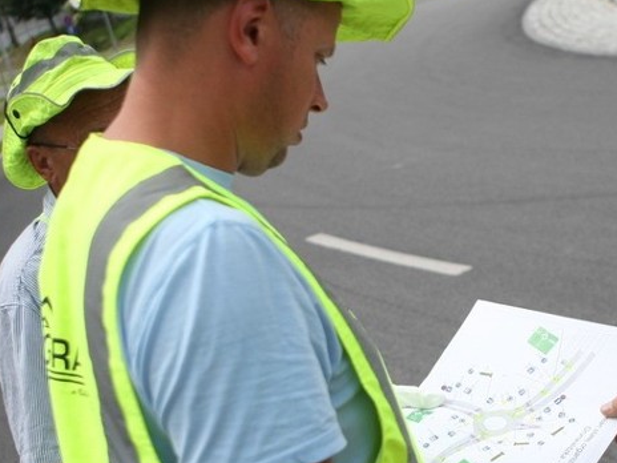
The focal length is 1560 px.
In camera coordinates, the man in yellow bucket hat located at <33, 164> has a depth of 9.3 feet.
Between the yellow bucket hat located at <51, 95> and the light blue t-shirt located at <240, 358>, the one lying at greater depth is the yellow bucket hat.
The man in yellow bucket hat located at <33, 164> lies at a distance from the yellow bucket hat located at <51, 95> of about 0.5 feet.
From where the picture was taken, the point at <103, 349> is about 5.9 feet away.
The distance separating the light blue t-shirt located at <240, 358> and the striped shirt located at <24, 346> is roughly 2.7 feet.
Between the point at <266, 260> and the striped shirt, the one closer to the camera is the point at <266, 260>.
